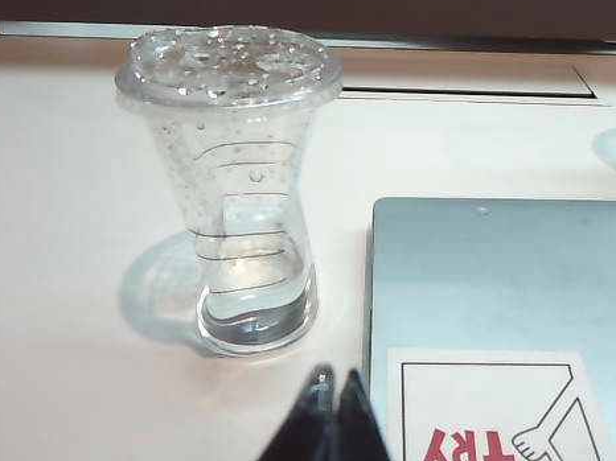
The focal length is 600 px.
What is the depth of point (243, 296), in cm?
28.6
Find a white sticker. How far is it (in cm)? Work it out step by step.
Position in the image: (463, 406)
Endpoints: (389, 406), (596, 406)
Size in pixels = 596 - 389 = 207 px
Real size ~ 9.0 cm
Depth = focal length * real size / size in pixels = 600 * 9.0 / 207 = 26.1 cm
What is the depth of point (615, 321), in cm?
30.9
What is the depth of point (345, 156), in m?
0.49
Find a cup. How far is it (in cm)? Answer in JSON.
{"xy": [229, 98], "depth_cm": 22.8}
